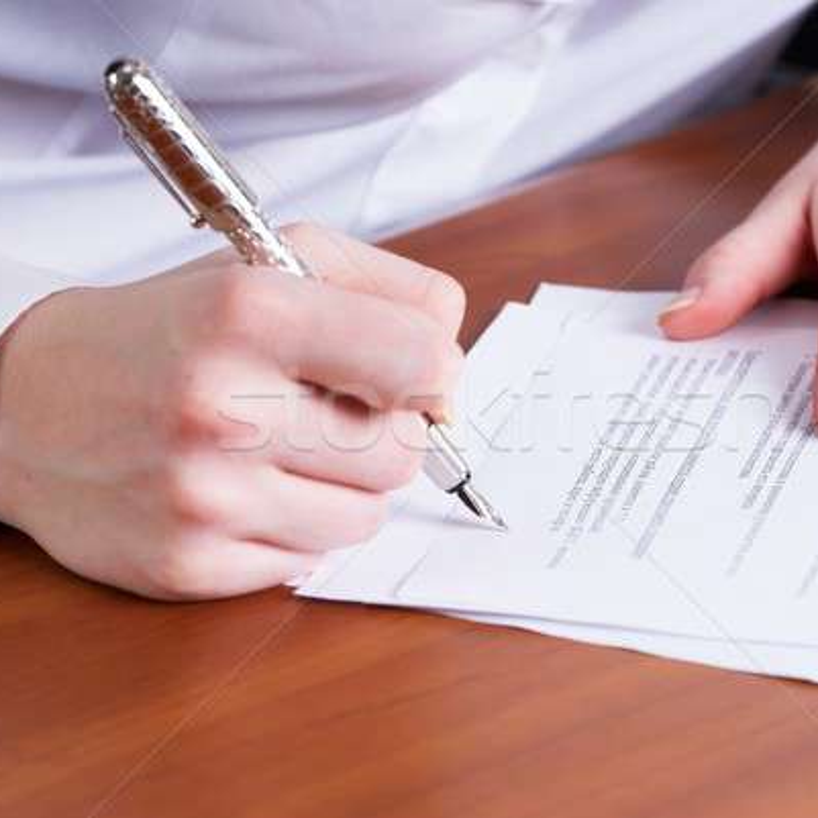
Jaw opening for the silver pen near [235, 219], in cm?
Answer:
1.1 centimeters
Next: overall length of the silver pen near [235, 219].
[a] 13.2 centimeters
[b] 8.4 centimeters
[c] 20.9 centimeters
Answer:
[a] 13.2 centimeters
depth from camera for the pen clip
[a] 55.1 centimeters
[b] 113.3 centimeters
Answer:
[a] 55.1 centimeters
How far from the pen clip near [160, 172] is the silver pen near [235, 219], in cm?
Answer:
1.9 centimeters
